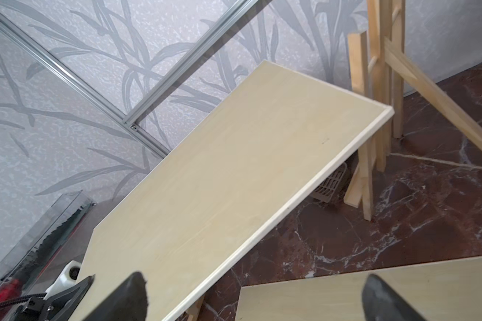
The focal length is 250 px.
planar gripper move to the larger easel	Right by 16.0 cm / up by 3.5 cm.
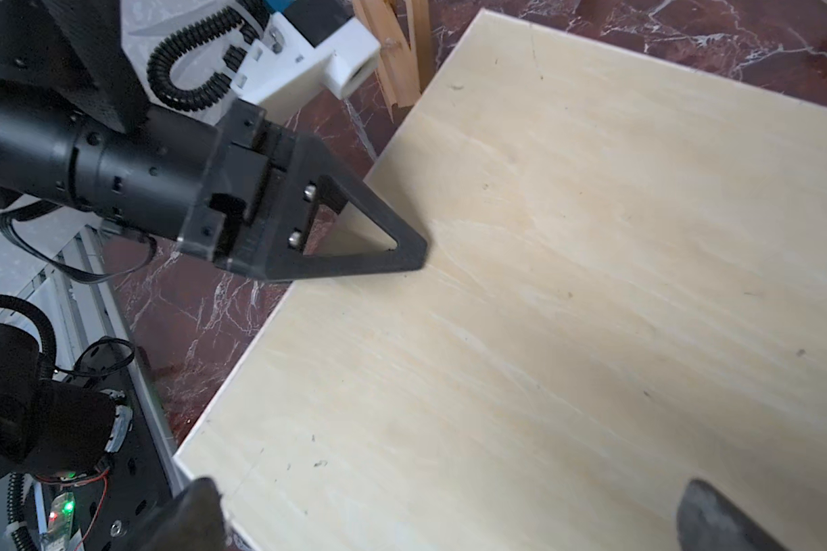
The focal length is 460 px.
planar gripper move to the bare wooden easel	Left by 3.9 cm / up by 3.2 cm.
